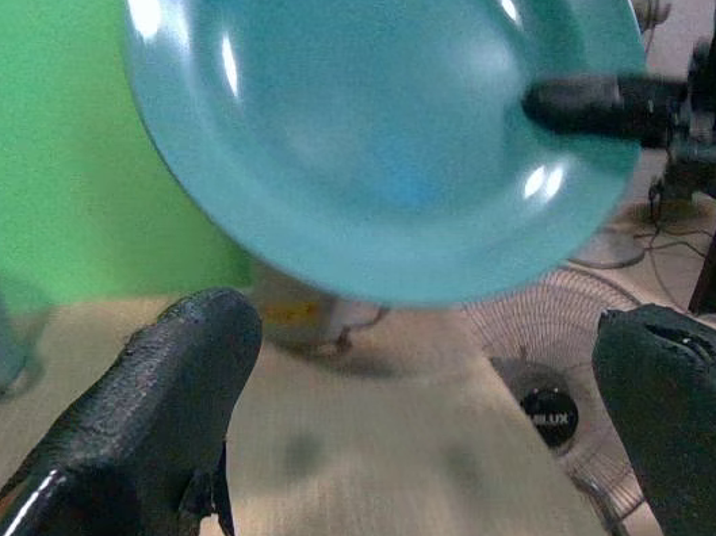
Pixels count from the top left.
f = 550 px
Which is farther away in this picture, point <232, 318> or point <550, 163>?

point <550, 163>

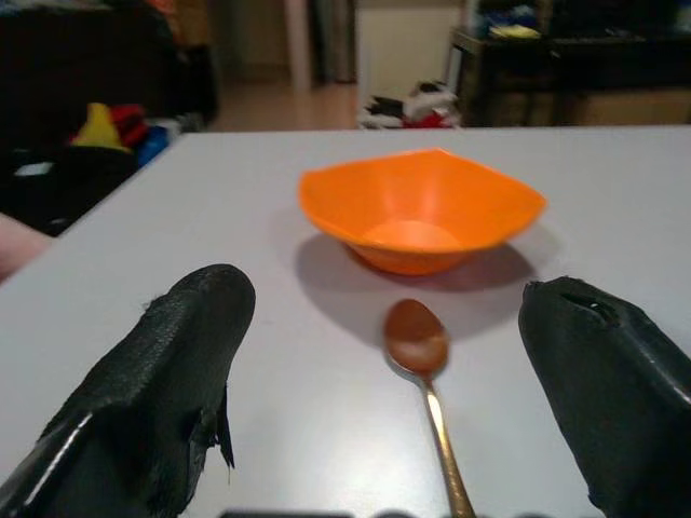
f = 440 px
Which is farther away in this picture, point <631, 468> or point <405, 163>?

point <405, 163>

